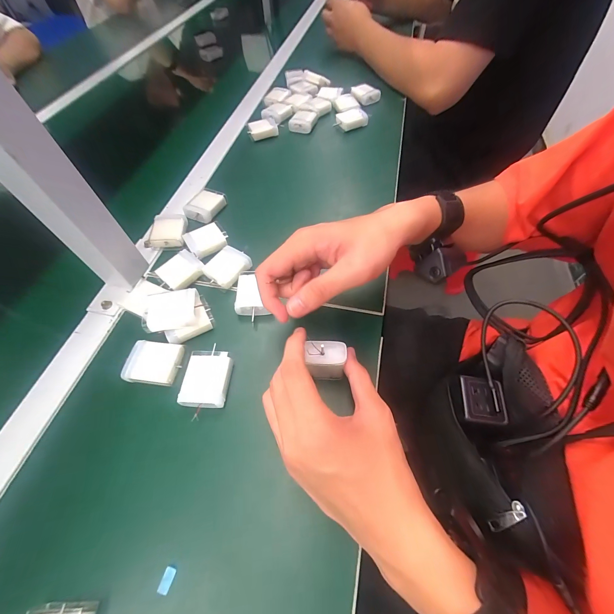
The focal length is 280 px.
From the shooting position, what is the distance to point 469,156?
712mm

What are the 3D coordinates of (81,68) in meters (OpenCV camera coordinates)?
(-0.811, -0.860, 1.013)

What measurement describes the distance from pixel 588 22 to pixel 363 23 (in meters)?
0.43

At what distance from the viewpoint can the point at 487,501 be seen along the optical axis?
29.2 cm

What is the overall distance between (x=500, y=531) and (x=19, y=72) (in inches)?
65.09

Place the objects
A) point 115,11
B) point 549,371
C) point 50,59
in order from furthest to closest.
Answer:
point 115,11
point 50,59
point 549,371

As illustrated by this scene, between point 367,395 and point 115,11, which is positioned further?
point 115,11

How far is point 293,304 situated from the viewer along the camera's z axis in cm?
22.4

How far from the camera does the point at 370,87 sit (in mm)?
557

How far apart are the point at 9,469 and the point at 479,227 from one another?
533 mm

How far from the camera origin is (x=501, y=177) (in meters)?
0.35

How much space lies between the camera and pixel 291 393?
0.19 metres

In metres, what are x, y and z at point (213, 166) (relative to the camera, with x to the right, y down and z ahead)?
(-0.158, -0.236, 0.473)

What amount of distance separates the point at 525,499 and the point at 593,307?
231mm

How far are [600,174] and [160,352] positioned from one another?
0.45 meters

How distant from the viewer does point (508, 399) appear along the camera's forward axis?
315 millimetres

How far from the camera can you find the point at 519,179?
13.01 inches

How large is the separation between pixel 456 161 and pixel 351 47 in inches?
14.81

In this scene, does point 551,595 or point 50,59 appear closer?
point 551,595

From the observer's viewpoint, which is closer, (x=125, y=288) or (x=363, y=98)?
(x=125, y=288)

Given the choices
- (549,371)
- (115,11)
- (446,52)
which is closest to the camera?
(549,371)

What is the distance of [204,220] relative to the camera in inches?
15.70

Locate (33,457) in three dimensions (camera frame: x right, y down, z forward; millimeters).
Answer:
(-246, 135, 253)
